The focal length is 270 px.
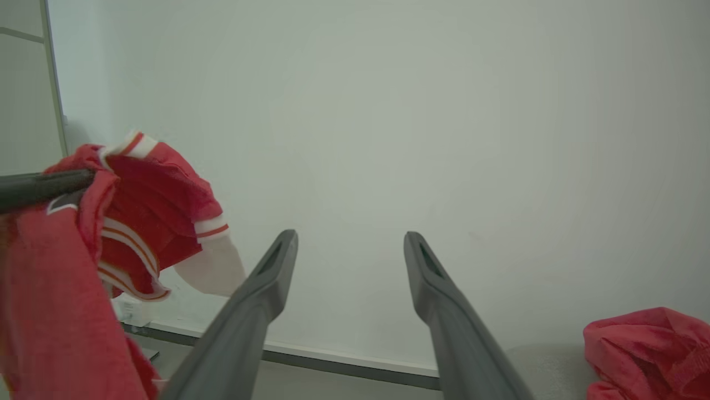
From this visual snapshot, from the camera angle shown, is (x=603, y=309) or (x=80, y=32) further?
(x=80, y=32)

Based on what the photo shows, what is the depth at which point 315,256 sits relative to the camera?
2.207 ft

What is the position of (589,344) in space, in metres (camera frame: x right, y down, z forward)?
(0.281, 0.171, 0.307)

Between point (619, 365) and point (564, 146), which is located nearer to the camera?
point (619, 365)

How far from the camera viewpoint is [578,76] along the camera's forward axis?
482 millimetres

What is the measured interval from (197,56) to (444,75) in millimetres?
565

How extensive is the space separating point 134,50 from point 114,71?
0.089 metres

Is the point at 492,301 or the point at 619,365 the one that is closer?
the point at 619,365

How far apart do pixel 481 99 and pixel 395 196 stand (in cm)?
25.8

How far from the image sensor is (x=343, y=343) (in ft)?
2.322

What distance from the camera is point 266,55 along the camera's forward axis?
0.593 metres

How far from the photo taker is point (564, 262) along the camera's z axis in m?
0.556

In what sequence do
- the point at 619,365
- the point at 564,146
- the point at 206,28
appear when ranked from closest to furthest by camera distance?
the point at 619,365, the point at 564,146, the point at 206,28

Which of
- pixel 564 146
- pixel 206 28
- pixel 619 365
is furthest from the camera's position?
pixel 206 28

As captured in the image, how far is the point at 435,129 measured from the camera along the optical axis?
0.557 meters

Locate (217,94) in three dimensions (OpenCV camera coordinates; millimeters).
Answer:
(-324, -252, 639)

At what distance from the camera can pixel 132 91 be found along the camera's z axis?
2.246 ft

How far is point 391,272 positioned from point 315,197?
0.253m

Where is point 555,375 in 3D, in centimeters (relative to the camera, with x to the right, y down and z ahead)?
(25.9, 22.4, 33.3)

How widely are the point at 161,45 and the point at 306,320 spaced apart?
778 millimetres

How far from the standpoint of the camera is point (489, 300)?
60.5cm

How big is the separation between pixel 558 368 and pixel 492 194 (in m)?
0.319

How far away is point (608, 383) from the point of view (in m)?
0.272
